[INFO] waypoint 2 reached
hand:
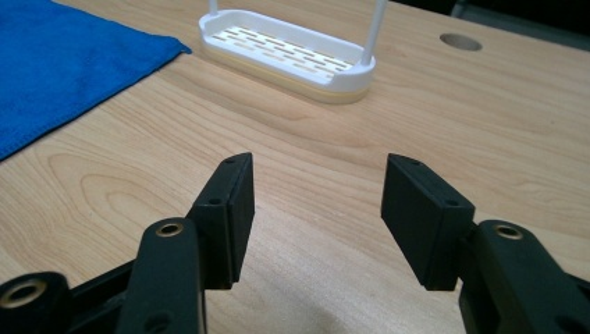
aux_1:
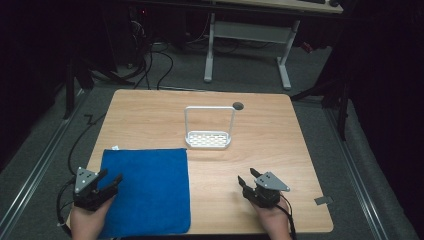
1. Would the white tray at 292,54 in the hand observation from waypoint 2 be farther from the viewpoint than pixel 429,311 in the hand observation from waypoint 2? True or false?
true
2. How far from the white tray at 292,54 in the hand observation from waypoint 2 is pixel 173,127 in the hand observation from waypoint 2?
approximately 5.0 in
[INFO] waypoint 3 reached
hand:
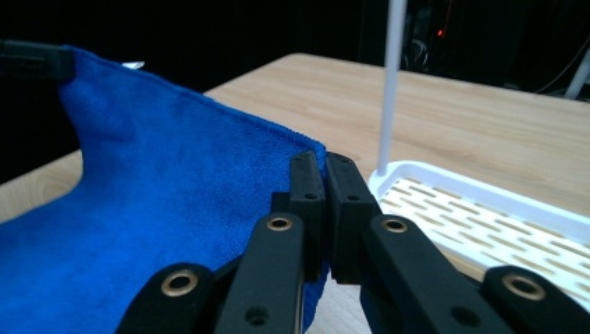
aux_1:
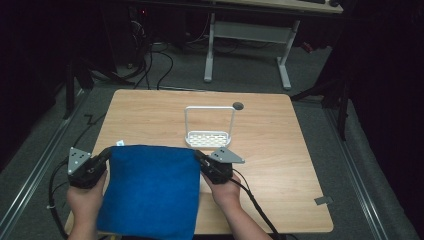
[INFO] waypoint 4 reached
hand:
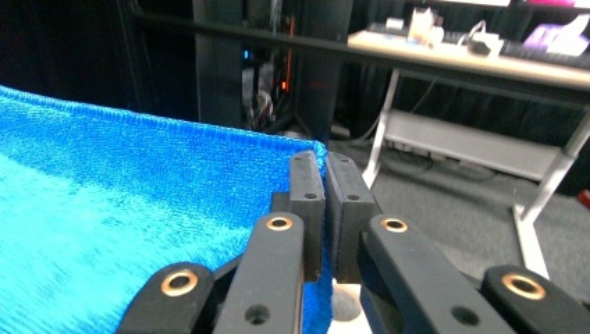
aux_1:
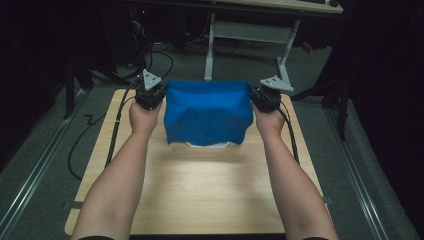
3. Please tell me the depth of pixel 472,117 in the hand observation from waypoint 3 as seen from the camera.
approximately 13.6 in
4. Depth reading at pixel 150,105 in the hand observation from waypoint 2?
approximately 8.7 in
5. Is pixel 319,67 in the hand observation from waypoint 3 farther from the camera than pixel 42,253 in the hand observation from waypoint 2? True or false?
true
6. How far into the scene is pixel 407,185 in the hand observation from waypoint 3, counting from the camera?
approximately 9.8 in
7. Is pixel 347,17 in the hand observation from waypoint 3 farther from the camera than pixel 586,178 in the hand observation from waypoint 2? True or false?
true
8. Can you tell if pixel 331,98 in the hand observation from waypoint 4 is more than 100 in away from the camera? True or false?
false
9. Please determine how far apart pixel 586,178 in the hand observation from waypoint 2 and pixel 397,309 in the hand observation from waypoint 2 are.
approximately 7.1 in
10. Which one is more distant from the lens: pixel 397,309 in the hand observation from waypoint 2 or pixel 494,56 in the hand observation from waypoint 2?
pixel 494,56 in the hand observation from waypoint 2
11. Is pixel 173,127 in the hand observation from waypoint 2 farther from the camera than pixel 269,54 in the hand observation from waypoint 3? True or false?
false
